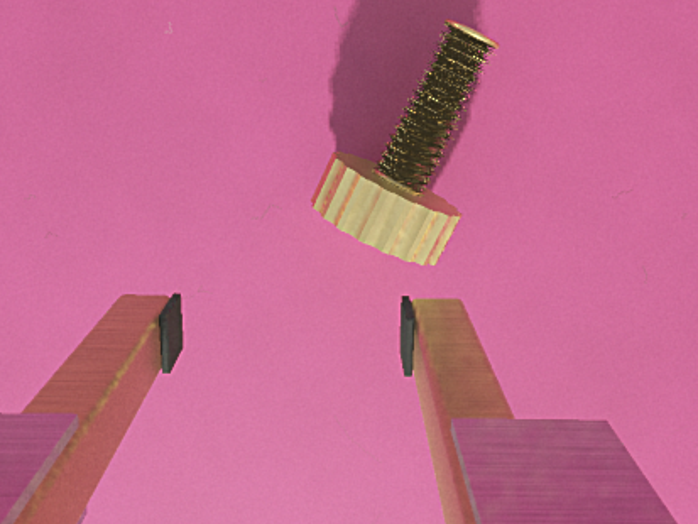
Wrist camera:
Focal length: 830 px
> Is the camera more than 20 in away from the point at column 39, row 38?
No.
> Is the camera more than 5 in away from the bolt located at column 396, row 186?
Yes.
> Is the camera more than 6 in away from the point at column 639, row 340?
Yes.
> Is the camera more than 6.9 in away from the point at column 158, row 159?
Yes.
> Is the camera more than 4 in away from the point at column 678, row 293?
Yes.
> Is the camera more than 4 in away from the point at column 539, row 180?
Yes.
